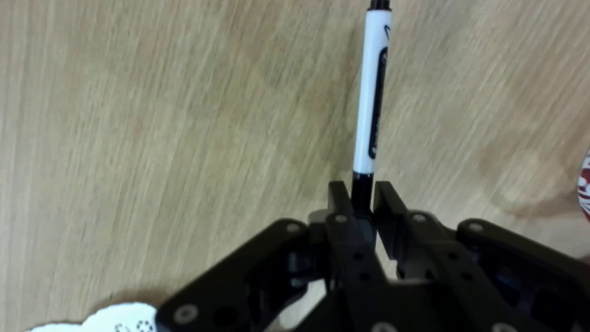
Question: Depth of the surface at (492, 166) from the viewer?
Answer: Approx. 19.2 centimetres

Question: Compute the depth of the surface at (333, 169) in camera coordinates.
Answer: Approx. 19.0 centimetres

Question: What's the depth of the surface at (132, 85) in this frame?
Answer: Approx. 17.3 centimetres

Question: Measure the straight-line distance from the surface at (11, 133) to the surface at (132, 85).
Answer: Approx. 7.3 centimetres

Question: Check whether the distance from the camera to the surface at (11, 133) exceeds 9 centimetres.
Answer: Yes

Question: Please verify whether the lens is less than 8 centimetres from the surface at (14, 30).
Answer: No

